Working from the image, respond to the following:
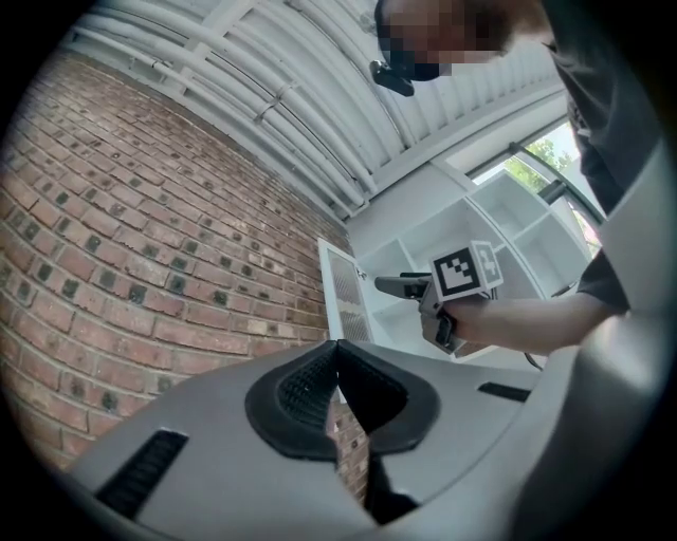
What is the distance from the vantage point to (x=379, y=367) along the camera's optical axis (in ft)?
0.230

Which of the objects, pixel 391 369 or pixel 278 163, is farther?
pixel 278 163

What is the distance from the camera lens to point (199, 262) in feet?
1.197

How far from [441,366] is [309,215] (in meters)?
1.113

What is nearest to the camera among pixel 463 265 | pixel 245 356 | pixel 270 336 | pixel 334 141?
pixel 463 265

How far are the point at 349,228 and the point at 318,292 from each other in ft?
3.403

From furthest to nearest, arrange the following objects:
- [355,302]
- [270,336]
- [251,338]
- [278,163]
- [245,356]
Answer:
[278,163], [355,302], [270,336], [251,338], [245,356]

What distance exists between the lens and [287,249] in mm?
711

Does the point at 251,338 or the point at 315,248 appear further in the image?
the point at 315,248

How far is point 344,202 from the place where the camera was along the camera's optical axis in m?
1.345

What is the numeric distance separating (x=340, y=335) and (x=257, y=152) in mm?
1222

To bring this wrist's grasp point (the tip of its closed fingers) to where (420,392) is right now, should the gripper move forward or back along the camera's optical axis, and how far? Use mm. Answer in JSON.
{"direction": "back", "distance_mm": 62}

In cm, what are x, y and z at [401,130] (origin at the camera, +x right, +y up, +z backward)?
(60.4, 126.6, -117.4)

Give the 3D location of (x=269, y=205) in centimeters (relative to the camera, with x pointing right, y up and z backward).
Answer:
(-34.9, 30.5, -75.6)

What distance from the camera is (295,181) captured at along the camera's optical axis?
46.50 inches

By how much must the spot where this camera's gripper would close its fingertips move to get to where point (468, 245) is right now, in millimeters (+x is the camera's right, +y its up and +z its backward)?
(155, 77, -56)

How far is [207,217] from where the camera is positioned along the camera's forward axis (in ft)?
1.447

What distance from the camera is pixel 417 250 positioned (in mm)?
924

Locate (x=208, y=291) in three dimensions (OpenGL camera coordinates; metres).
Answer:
(-0.343, -0.071, -0.357)

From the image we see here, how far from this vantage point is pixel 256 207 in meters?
0.667

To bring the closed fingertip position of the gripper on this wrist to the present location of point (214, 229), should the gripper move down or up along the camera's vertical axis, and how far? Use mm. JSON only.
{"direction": "up", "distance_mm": 170}

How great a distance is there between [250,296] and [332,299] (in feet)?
0.934

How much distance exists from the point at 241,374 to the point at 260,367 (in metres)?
0.011

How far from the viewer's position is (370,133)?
1.189m

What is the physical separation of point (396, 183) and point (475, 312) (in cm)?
161.1

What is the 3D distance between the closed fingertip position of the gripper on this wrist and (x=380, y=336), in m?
0.689

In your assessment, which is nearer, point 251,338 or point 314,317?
point 251,338
